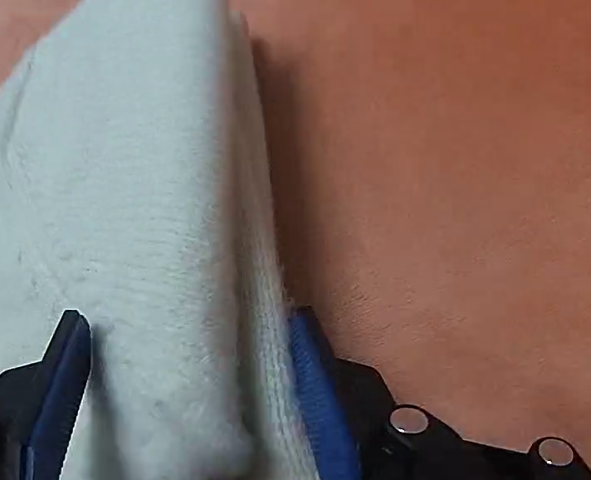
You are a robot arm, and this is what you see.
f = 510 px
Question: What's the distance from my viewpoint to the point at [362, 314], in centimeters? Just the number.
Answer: 15.5

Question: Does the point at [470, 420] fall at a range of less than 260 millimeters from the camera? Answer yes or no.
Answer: Yes.

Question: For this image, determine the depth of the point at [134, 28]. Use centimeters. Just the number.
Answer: 16.7

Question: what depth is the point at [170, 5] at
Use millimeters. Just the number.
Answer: 163

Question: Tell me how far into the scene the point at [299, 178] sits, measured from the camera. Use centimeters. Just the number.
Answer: 18.0

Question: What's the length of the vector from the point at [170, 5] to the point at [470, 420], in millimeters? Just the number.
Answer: 164

